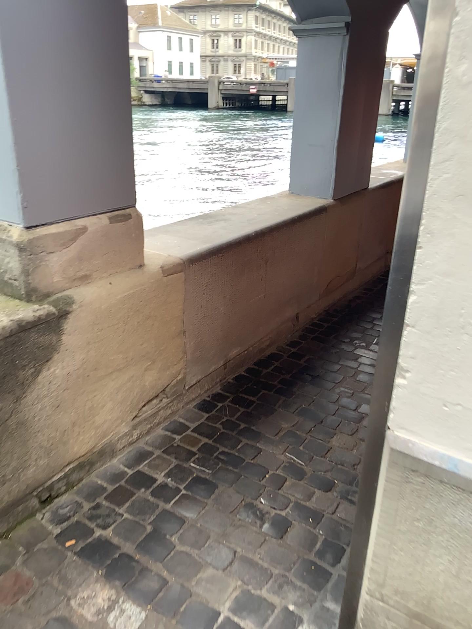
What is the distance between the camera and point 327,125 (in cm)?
306

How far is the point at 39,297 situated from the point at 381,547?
3.95 ft

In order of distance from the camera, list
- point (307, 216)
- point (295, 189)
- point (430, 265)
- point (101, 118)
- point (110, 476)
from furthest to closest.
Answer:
point (295, 189)
point (307, 216)
point (110, 476)
point (101, 118)
point (430, 265)

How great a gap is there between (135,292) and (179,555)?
34.9 inches

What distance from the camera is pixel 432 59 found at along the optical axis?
0.78 m

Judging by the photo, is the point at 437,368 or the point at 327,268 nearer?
the point at 437,368

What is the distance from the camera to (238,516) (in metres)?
1.72

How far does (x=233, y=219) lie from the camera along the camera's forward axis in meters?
2.66

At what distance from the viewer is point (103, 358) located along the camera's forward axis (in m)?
1.84

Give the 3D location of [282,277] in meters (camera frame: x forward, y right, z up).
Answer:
(2.80, 0.26, 0.16)

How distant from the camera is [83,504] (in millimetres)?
1752

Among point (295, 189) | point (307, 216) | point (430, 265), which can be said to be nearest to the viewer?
point (430, 265)

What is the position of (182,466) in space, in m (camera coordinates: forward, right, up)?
(1.94, -0.20, -0.59)

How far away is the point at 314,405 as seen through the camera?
235cm

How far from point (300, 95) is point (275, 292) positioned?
1.18 m

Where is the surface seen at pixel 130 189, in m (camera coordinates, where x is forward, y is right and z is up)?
(1.85, -0.37, 0.42)

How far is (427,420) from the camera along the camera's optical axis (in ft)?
3.02

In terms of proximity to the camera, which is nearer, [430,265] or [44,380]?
[430,265]

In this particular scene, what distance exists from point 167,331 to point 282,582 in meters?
1.01

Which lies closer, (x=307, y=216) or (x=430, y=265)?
(x=430, y=265)

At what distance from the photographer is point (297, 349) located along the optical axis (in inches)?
114

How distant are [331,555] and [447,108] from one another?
1333mm

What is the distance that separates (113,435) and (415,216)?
1512mm
